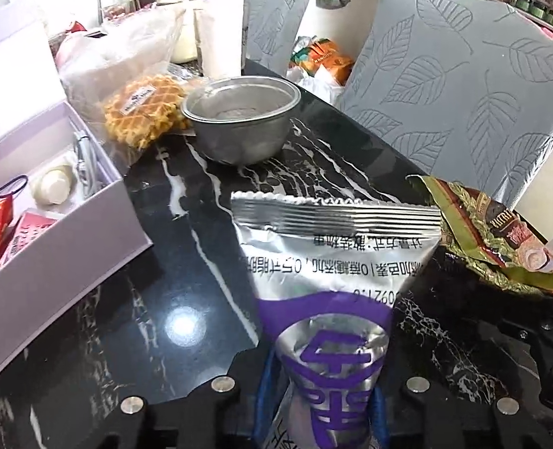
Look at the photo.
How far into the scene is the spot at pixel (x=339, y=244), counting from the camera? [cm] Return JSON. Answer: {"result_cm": 8.5}
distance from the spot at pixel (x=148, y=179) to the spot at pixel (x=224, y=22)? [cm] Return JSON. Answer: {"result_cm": 19.9}
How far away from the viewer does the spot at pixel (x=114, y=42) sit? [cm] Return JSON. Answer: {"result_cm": 26.4}
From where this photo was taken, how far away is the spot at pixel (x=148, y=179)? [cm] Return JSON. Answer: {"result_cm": 24.6}
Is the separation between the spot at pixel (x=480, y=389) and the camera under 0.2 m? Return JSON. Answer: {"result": true}
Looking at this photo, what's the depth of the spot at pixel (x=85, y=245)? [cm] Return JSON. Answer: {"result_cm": 15.6}
